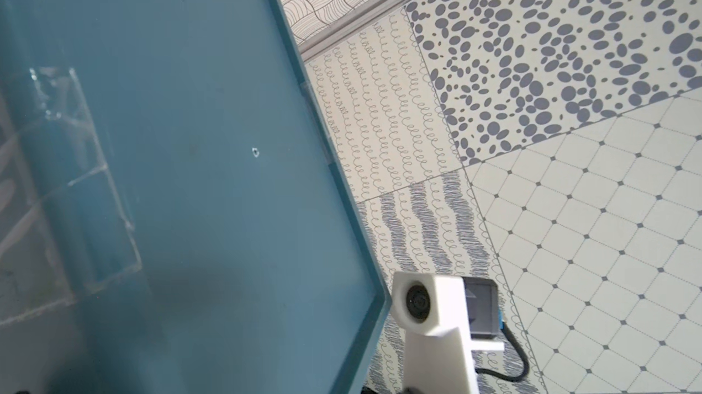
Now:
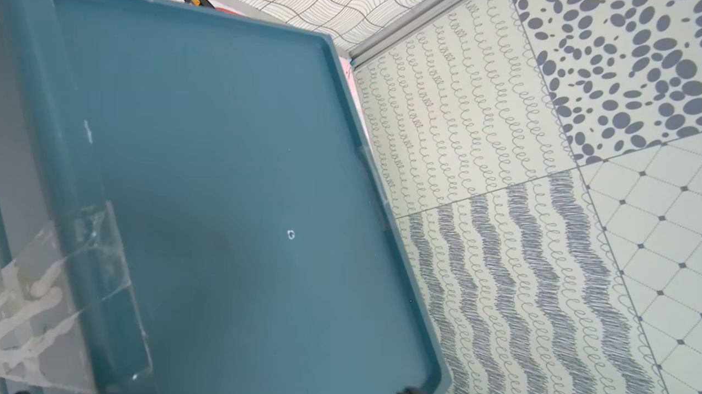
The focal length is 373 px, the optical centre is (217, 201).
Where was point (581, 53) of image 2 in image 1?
[463, 72]
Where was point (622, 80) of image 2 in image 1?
[493, 96]
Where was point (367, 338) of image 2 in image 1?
[334, 278]
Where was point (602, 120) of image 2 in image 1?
[480, 127]
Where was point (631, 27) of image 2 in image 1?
[497, 53]
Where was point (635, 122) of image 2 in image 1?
[503, 130]
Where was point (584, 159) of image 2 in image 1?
[468, 161]
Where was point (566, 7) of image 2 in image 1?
[451, 33]
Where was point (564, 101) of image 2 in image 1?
[452, 112]
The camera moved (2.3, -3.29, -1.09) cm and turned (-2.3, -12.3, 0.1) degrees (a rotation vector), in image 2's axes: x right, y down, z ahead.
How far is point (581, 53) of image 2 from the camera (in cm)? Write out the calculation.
Same point in image 1: (463, 72)
Lens distortion: small, but non-square pixels can throw off triangulation
Estimated depth ≈ 55.6 cm
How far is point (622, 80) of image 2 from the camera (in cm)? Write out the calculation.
Same point in image 1: (493, 96)
Lens distortion: small, but non-square pixels can throw off triangulation
Estimated depth ≈ 52.1 cm
